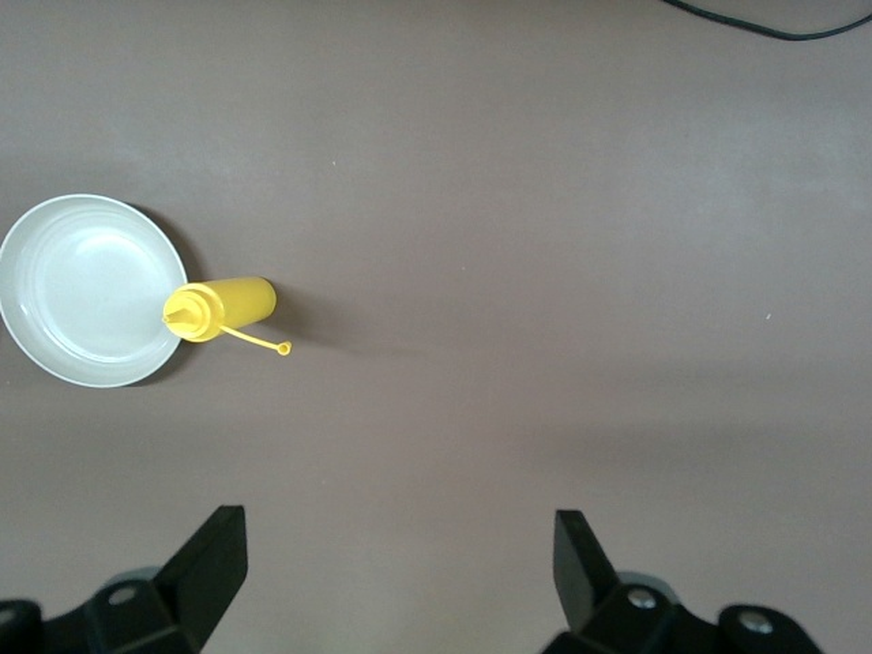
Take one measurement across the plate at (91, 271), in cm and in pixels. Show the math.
Actual span ~ 19.8 cm
Edges: (93, 195), (93, 386)
Span in pixels = 386 - 195 = 191 px
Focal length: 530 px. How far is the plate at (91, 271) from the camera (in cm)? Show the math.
Distance = focal length * actual span / span in pixels = 530 * 19.8 / 191 = 54.9 cm
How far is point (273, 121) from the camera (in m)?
0.53
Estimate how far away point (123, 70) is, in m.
0.52
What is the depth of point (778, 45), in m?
0.51
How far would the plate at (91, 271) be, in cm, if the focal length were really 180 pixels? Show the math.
Distance = focal length * actual span / span in pixels = 180 * 19.8 / 191 = 18.7 cm
